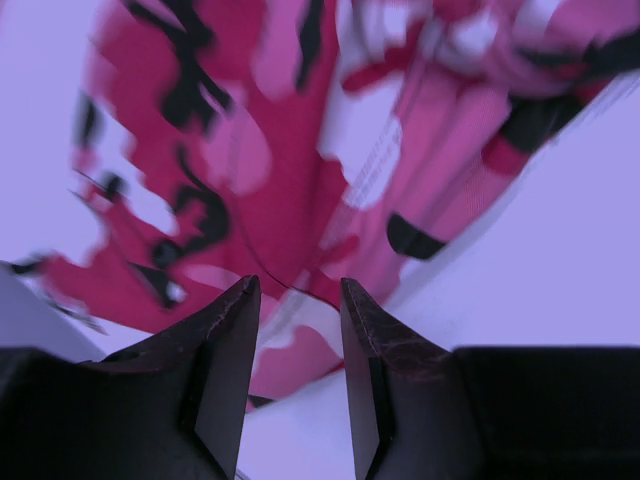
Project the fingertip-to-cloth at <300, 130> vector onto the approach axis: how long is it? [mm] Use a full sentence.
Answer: The approach-axis offset between the TCP and the cloth at <300, 130> is 100 mm.
